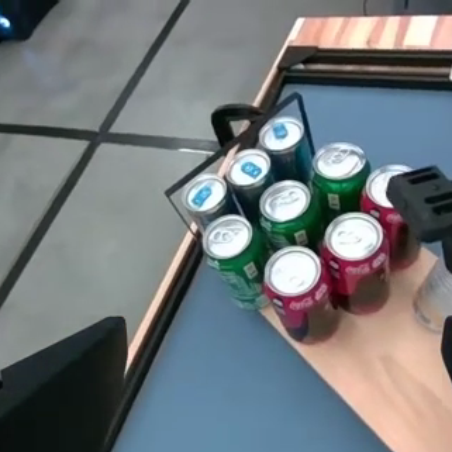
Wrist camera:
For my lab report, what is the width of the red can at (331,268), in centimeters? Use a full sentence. The real width of the red can at (331,268) is roughly 6.0 cm.
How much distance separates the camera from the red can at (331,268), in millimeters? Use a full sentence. The red can at (331,268) has a depth from the camera of 455 mm.
